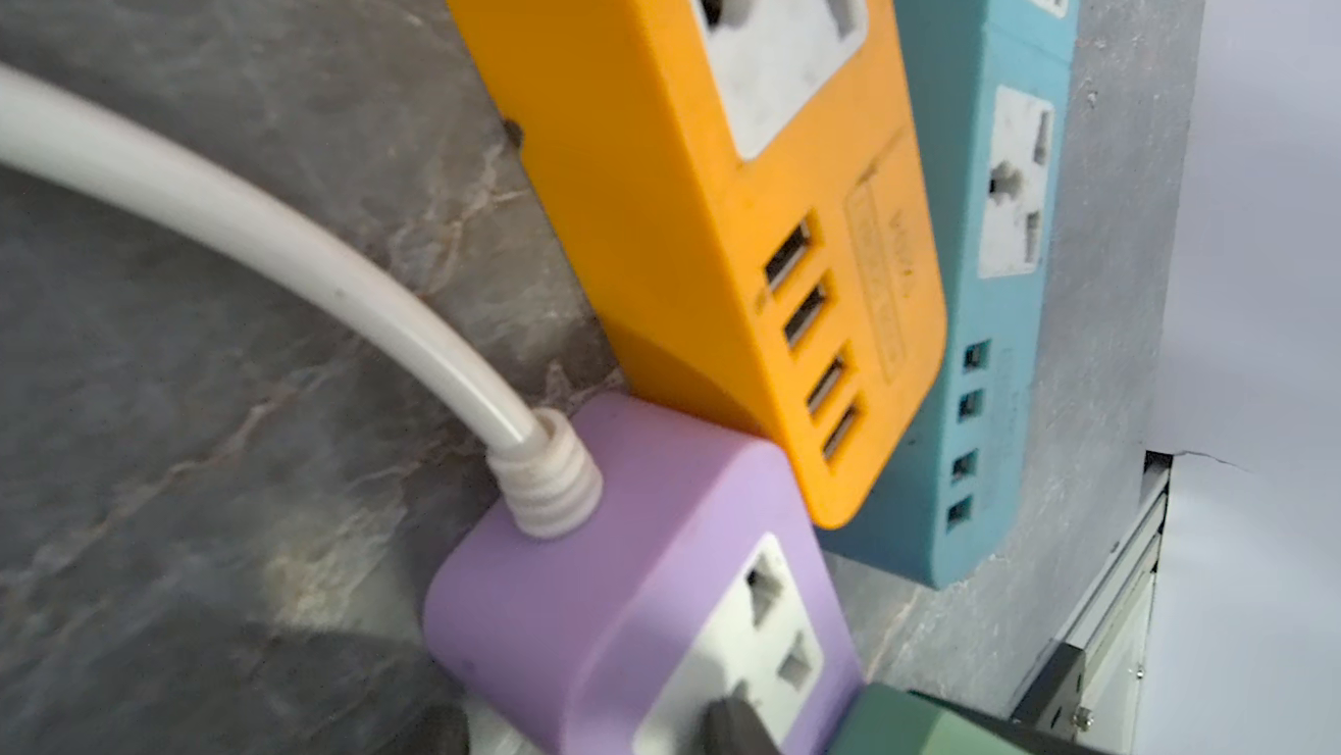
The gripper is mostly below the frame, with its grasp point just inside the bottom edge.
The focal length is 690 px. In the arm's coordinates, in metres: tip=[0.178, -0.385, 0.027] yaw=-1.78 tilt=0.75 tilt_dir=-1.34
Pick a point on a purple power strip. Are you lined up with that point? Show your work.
Purple power strip: at (569, 622)
Spot straight below the gripper: (565, 753)
Offset right in the image ≈ -0.005 m
Offset up in the image ≈ 0.022 m
Image right, in the arm's axes = (cos(yaw), sin(yaw)) = (cos(-1.78), sin(-1.78)) = (-0.208, -0.978)
Image up, in the arm's axes = (-sin(yaw), cos(yaw)) = (0.978, -0.208)
Move = offset right · image right + offset up · image up = -0.005 · (-0.208, -0.978) + 0.022 · (0.978, -0.208) = (0.023, 0.000) m
Target = tip + move = (0.178, -0.385) + (0.023, 0.000) = (0.201, -0.385) m
Length of the move = √(0.023² + 0.000²) = 0.023 m
Lined up (within 0.02 m)? 0.023 ≥ 0.02, so no
